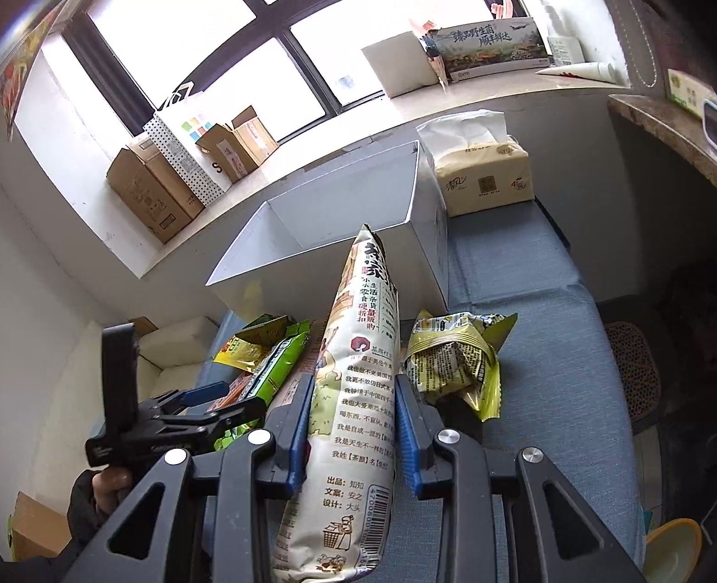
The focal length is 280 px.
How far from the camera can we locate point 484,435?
18.9cm

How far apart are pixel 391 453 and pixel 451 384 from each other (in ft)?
0.373

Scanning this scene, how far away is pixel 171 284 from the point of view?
79.6 centimetres

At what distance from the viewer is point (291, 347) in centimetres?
27.6

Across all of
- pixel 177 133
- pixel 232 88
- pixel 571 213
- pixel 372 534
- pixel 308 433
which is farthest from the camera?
pixel 232 88

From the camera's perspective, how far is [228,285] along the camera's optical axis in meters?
0.329

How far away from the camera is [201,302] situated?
842mm

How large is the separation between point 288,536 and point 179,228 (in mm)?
1047

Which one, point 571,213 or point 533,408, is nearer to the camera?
point 533,408

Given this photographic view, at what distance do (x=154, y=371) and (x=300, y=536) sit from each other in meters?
1.462

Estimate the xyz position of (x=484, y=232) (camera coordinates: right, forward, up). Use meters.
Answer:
(0.164, 0.340, 0.080)

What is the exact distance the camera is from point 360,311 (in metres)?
0.111

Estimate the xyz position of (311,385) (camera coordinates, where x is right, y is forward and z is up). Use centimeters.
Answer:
(-1.8, 10.1, -3.5)

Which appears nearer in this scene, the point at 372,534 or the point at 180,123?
the point at 372,534

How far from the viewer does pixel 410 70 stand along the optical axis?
0.594m

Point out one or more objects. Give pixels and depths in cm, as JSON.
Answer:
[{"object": "tissue pack", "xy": [481, 176], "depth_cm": 32.9}, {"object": "long cream snack bag", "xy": [357, 407], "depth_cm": 8.6}, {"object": "crumpled yellow-green bag", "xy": [453, 361], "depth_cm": 18.7}]

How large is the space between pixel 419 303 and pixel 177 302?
0.921m

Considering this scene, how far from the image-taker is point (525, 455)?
5.8 cm
